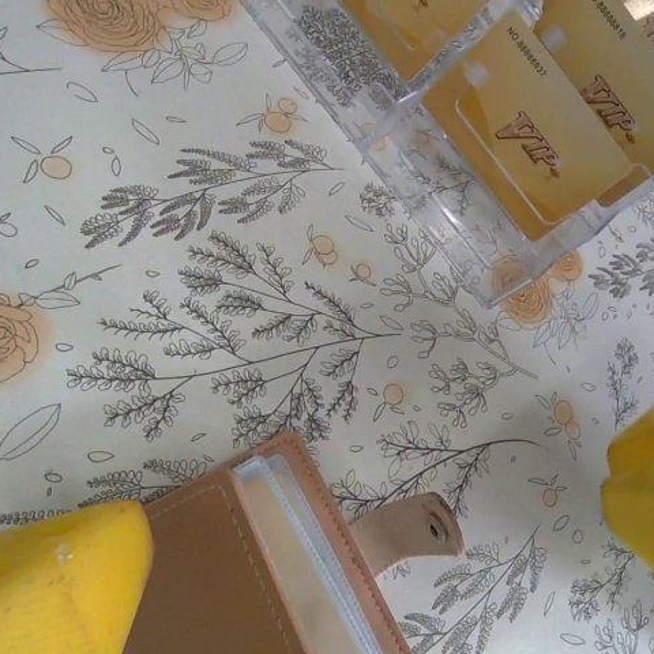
The gold credit card @ 593,37 would end up on which side, right or left, if the picture were turned through 360°?
right
Should a rope on the gold credit card @ 593,37 be pulled rightwards to centre it in the frame?
no
If I poke the tan credit card @ 523,126 on its left side, will it slide toward the centre of the photo?
no
